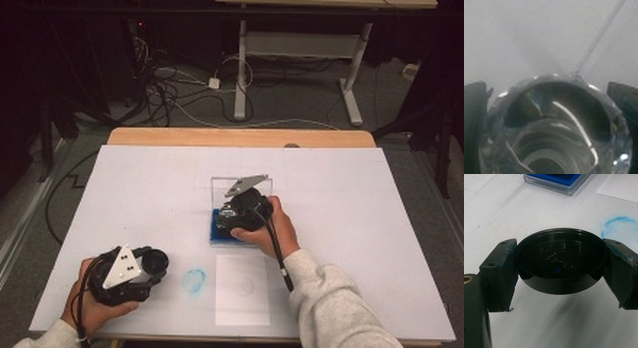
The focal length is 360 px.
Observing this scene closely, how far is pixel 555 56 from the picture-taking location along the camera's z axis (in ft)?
0.609

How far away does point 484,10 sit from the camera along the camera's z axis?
198mm

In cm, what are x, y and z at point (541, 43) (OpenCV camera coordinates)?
(-0.5, -2.3, 18.9)

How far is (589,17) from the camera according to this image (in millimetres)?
201

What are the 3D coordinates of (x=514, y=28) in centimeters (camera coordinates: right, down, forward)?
(-2.0, -3.1, 19.3)

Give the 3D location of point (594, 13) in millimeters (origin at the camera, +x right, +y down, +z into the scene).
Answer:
(24, -40, 203)

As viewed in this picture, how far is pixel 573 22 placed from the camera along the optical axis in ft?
0.651

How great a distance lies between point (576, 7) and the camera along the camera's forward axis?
0.204 metres

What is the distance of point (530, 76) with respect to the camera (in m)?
0.178

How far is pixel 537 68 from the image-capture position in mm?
181

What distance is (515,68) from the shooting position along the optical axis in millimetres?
180

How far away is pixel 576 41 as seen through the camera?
192mm
